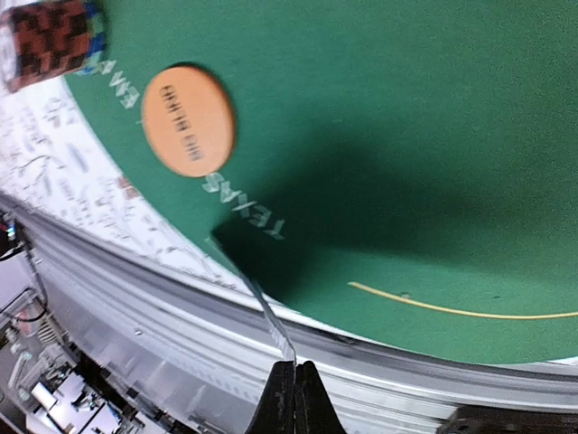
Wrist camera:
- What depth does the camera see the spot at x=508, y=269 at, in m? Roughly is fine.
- 0.10 metres
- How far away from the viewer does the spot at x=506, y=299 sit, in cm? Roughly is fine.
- 10 centimetres
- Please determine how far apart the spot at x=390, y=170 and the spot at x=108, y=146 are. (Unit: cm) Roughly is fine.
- 15 centimetres
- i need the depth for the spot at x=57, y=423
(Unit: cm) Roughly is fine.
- 251 centimetres
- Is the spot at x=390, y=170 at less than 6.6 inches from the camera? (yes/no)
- yes
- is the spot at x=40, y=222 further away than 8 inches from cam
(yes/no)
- yes
